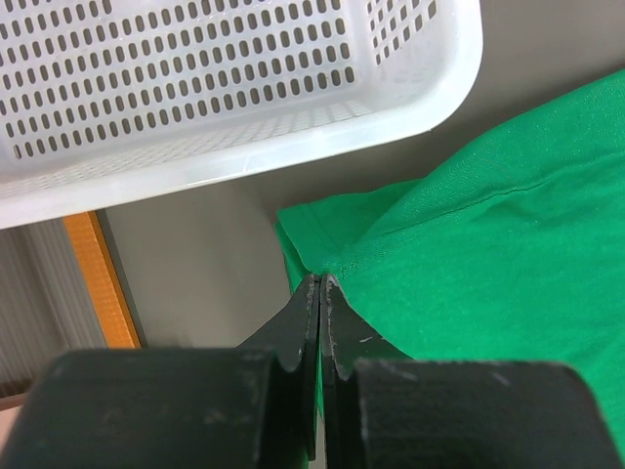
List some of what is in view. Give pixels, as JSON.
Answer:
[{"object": "white mesh basket", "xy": [244, 156]}]

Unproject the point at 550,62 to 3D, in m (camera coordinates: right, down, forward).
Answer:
(0.158, -0.118, 0.257)

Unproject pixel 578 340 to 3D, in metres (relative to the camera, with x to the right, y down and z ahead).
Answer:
(0.197, 0.079, 0.284)

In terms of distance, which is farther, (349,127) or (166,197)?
(166,197)

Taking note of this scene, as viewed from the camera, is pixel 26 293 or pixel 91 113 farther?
pixel 26 293

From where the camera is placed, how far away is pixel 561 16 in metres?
0.252

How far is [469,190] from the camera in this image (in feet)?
0.860

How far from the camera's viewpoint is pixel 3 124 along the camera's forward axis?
0.274 m

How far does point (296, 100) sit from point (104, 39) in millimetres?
140

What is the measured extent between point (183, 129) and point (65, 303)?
0.535ft

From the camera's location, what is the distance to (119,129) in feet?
0.891

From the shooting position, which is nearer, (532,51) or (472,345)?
(532,51)

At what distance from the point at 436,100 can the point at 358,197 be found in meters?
0.116

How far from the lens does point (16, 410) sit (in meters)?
0.281

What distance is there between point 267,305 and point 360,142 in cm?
16.7

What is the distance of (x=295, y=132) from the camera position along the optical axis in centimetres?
17.5

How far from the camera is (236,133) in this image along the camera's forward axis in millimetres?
229

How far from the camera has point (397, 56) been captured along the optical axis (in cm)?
21.4
